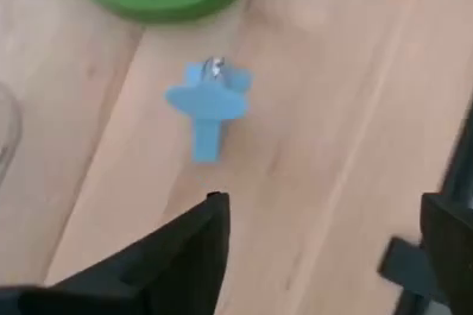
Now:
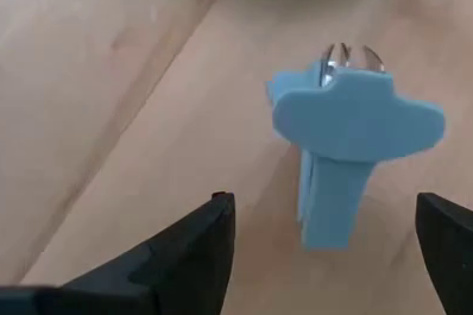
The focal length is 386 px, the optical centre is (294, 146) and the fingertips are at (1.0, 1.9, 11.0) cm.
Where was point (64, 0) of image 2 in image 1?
[54, 52]
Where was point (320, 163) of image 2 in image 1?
[197, 122]
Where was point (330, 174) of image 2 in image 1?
[203, 126]
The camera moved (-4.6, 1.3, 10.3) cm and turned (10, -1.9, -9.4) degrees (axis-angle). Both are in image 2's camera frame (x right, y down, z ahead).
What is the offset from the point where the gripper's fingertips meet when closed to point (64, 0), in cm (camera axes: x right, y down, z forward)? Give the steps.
Same point in image 1: (54, 52)
Lens distortion: small
Corrected for the turn = (54, 52) rotated by (-10, 1.9, 9.4) degrees = (91, 87)
Shift in y = 87 − 0 = 87 px
Pixels from centre = 87 − 146 = -59 px
Depth = (focal length × move down − pixels from centre × move ahead) / shift = (386 × 1.3 − (-59) × 10.3) / 87 = (501.8 − (-607.7)) / 87 = 1109.5 / 87 = 12.8 cm
Right of the camera = (x − centre x) × depth / focal length = (64 − 294) × 12.8 / 386 = -7.6 cm
Down from the camera = (y − centre y) × depth / focal length = (0 − 146) × 12.8 / 386 = -4.8 cm
From the fingertips = (right, down, depth) − fingertips = (-7.6, -4.8, 12.8) − (1.0, 1.9, 11.0) = (-8.6, -6.7, 1.8) cm
Between the fingers? no
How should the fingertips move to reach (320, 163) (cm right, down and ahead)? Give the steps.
Same point in image 1: (197, 122)
Lens distortion: small
Corrected for the turn = (197, 122) rotated by (-10, 1.9, 9.4) degrees = (210, 175)
Shift in x = 210 − 320 = -110 px
Pixels from centre = 210 − 294 = -84 px
Depth = (focal length × move right − pixels from centre × move ahead) / shift = (386 × (-4.6) − (-84) × 10.3) / (-110) = (-1775.6 − (-865.2)) / (-110) = -910.4 / (-110) = 8.3 cm
Right of the camera = (x − centre x) × depth / focal length = (320 − 294) × 8.3 / 386 = 0.6 cm
Down from the camera = (y − centre y) × depth / focal length = (163 − 146) × 8.3 / 386 = 0.4 cm
From the fingertips = (right, down, depth) − fingertips = (0.6, 0.4, 8.3) − (1.0, 1.9, 11.0) = (-0.4, -1.5, -2.7) cm
Between the fingers? no
